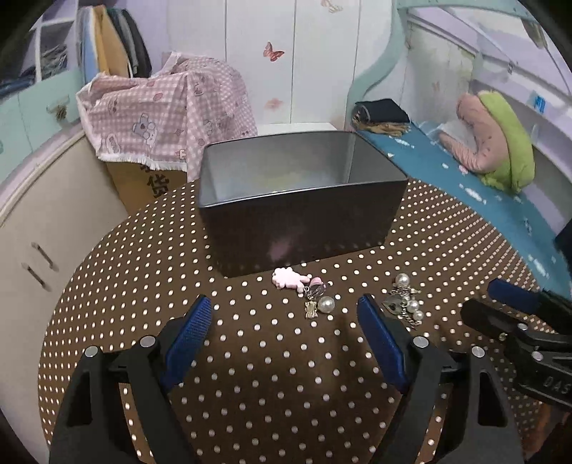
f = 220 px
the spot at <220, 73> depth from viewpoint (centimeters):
79.6
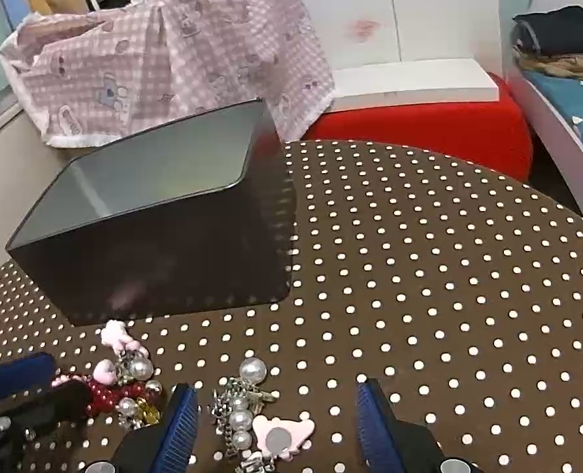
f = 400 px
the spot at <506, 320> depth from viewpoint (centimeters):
15.5
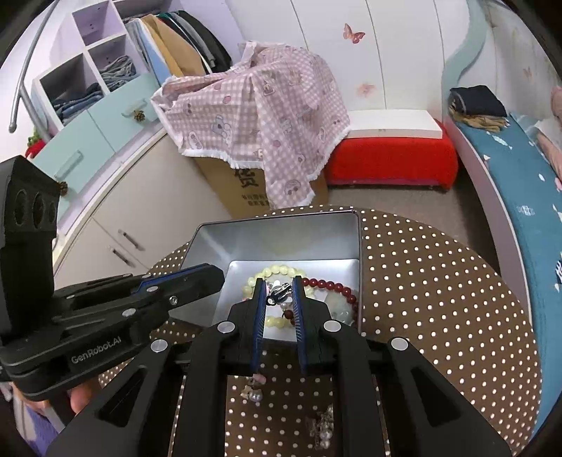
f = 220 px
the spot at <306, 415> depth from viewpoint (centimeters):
12.3
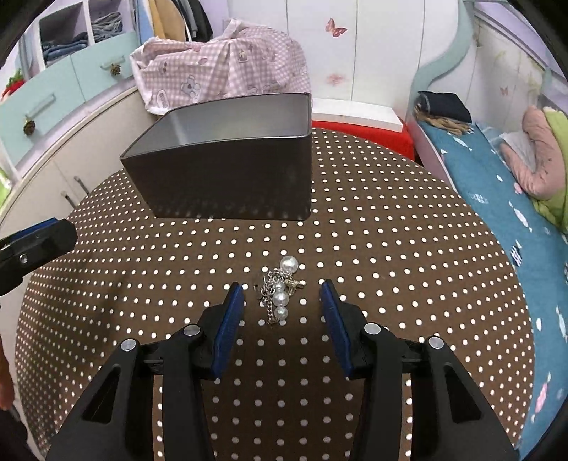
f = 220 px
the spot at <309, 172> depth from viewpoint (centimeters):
13.0
